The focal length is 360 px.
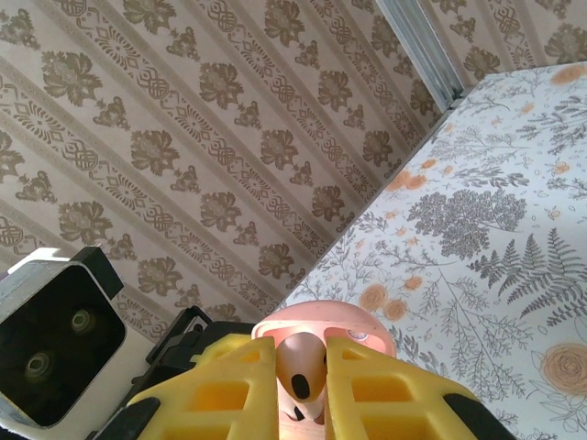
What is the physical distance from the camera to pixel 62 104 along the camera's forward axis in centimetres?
46.8

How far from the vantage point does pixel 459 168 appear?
50.7 cm

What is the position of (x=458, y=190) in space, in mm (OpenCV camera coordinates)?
(217, -40, 479)

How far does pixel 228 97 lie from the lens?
550 mm

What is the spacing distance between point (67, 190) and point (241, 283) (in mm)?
302

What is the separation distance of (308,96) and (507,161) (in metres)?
0.318

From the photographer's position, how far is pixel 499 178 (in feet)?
1.461

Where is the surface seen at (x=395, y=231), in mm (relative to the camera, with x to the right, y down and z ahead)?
(141, 17, 508)

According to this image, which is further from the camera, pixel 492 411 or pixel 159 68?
pixel 159 68

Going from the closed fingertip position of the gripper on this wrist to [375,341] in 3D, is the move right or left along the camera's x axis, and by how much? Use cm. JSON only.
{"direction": "right", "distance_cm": 2.3}

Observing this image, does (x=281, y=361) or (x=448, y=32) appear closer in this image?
(x=281, y=361)

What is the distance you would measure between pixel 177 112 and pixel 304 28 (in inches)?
9.59

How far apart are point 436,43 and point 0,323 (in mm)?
723

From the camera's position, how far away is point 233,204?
0.591 meters

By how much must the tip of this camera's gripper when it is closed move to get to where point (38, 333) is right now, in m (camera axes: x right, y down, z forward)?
(-0.082, 0.000, 0.018)

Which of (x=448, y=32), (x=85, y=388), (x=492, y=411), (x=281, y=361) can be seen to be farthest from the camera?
(x=448, y=32)

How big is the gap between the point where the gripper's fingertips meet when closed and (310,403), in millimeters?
14

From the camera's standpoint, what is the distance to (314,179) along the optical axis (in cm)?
63.8

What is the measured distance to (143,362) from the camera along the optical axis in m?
0.164

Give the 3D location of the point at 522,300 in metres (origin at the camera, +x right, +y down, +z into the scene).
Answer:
(0.209, 0.074, 0.328)

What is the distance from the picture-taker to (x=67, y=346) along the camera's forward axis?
0.120 meters

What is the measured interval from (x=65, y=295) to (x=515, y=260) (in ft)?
1.257

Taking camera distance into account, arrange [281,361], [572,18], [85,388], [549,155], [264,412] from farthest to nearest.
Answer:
[572,18] → [549,155] → [85,388] → [281,361] → [264,412]

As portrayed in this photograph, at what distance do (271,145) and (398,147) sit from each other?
0.851 ft

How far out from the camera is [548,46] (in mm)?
505

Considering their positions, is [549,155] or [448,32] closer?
[549,155]

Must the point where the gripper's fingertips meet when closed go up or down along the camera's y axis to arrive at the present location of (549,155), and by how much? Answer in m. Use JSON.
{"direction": "up", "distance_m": 0.111}
